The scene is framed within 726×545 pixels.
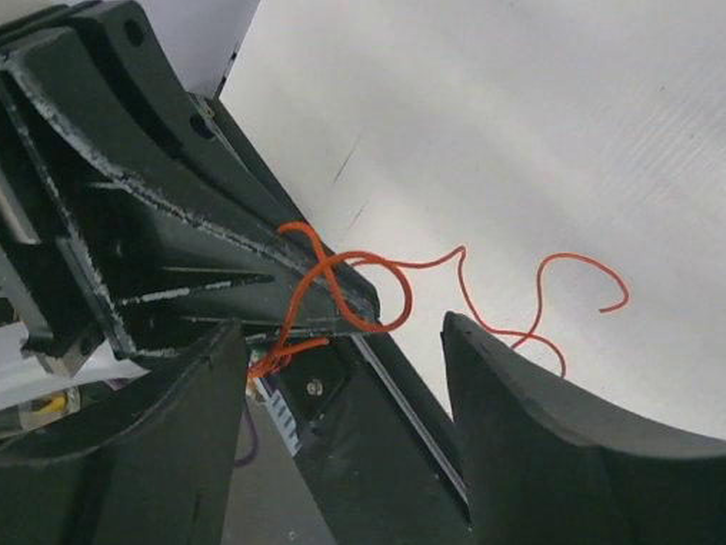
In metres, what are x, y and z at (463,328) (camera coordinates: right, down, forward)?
(0.024, 0.013, 0.132)

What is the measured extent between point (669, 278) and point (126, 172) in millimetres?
265

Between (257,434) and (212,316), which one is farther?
(257,434)

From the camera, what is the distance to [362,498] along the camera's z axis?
440mm

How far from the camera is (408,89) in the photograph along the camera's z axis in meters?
0.408

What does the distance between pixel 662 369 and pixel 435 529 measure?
0.638ft

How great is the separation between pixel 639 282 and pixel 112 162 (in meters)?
0.267

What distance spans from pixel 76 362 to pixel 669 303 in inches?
10.77

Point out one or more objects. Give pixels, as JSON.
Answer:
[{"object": "held cable", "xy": [337, 283]}]

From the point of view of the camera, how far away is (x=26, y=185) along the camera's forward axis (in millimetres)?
141

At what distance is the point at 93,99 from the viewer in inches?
5.50

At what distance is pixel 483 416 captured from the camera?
10.9 cm

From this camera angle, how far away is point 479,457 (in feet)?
0.371

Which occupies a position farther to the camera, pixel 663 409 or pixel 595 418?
pixel 663 409

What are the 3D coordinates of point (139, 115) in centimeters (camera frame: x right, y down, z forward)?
(-6.4, -4.5, 15.6)

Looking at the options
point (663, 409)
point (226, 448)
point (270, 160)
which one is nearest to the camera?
point (226, 448)

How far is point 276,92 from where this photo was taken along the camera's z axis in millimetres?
520

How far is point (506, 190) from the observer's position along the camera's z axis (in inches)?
13.88
